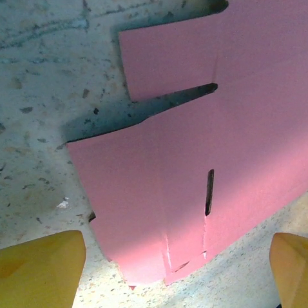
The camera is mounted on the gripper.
| the short slit at [210, 191] distance from fingertips | 2.5 inches |
